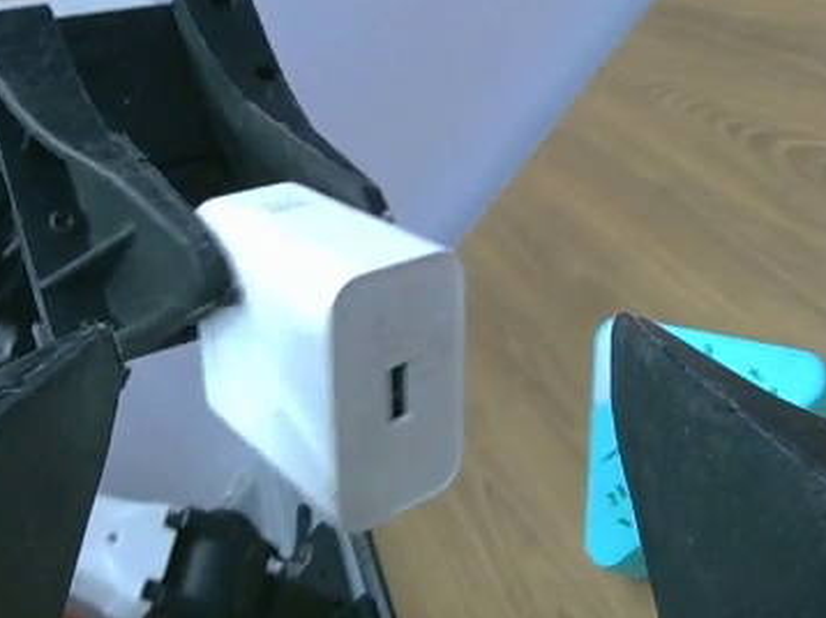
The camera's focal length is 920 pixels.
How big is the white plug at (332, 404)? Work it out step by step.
True size ≈ 6.4 cm
Endpoints: (332, 199), (332, 517)
Apparent size = 517 - 199 = 318 px
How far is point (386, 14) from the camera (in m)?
0.794
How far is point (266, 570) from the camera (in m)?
0.622
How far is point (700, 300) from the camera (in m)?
0.531
